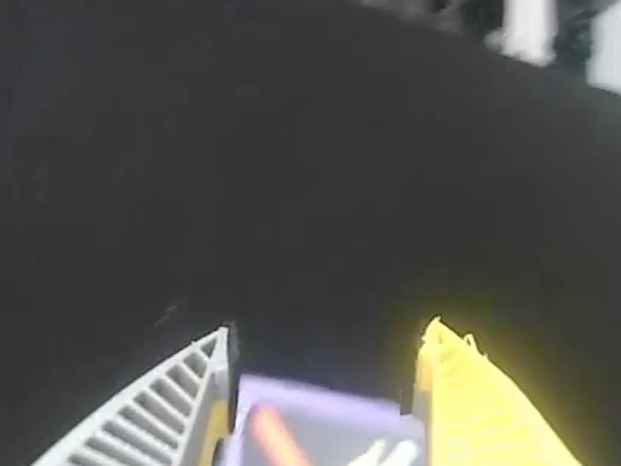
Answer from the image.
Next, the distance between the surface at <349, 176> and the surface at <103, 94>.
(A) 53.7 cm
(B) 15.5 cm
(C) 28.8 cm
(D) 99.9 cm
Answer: (B) 15.5 cm
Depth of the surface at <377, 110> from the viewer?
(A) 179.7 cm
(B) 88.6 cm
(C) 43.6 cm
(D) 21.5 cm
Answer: (C) 43.6 cm
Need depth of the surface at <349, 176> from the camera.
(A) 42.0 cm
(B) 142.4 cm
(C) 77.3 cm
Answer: (A) 42.0 cm
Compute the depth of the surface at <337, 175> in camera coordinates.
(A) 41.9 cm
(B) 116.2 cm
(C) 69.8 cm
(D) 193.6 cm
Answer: (A) 41.9 cm
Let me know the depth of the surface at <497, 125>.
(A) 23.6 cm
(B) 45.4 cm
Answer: (B) 45.4 cm
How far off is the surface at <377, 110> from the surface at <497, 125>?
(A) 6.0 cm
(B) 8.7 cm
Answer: (B) 8.7 cm
